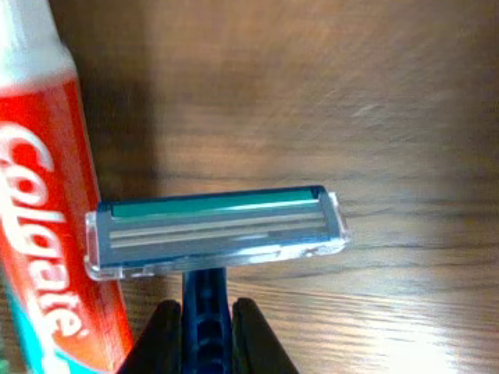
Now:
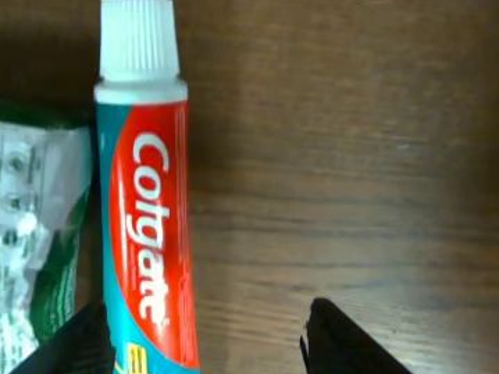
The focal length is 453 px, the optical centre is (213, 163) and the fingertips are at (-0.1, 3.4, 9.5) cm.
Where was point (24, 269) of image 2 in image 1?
out of view
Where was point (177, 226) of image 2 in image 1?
[76, 232]
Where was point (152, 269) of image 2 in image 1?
[52, 280]
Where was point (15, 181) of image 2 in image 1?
out of view
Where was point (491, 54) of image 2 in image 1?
out of view
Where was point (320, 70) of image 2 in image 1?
[251, 14]
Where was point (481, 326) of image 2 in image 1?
[470, 309]
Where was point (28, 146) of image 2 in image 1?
out of view
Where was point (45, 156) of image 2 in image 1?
out of view
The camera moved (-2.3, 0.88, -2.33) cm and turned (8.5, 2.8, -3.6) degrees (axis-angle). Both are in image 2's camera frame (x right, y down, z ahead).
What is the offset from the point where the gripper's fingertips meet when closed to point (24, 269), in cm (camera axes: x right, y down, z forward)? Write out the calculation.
Match in image 1: out of view, so can't triangulate
Estimated depth ≈ 9.9 cm
Right of the camera = (x - centre x) * depth / focal length = (24 - 213) * 9.9 / 453 = -4.1 cm
Down from the camera = (y - centre y) * depth / focal length = (269 - 163) * 9.9 / 453 = 2.3 cm
From the fingertips = (right, down, depth) - fingertips = (-4.1, 2.3, 9.9) - (-0.1, 3.4, 9.5) = (-4.0, -1.1, 0.4) cm
Between the fingers? maybe
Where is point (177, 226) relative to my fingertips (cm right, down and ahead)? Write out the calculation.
Match in image 1: (76, 232)
Lens distortion: small
Without the rotation = (76, 232) rotated by (-8.5, -2.8, 3.6) degrees = (40, 295)
Shift in x = 40 - 177 = -137 px
Pixels from centre = 40 - 213 = -173 px
Depth = (focal length * move right - pixels from centre * move ahead) / shift = (453 * (-2.3) - (-173) * (-2.33)) / (-137) = (-1041.9 - 403.09) / (-137) = -1444.99 / (-137) = 10.5 cm
Right of the camera = (x - centre x) * depth / focal length = (177 - 213) * 10.5 / 453 = -0.8 cm
Down from the camera = (y - centre y) * depth / focal length = (226 - 163) * 10.5 / 453 = 1.5 cm
From the fingertips = (right, down, depth) - fingertips = (-0.8, 1.5, 10.5) - (-0.1, 3.4, 9.5) = (-0.7, -1.9, 1.0) cm
Between the fingers? no
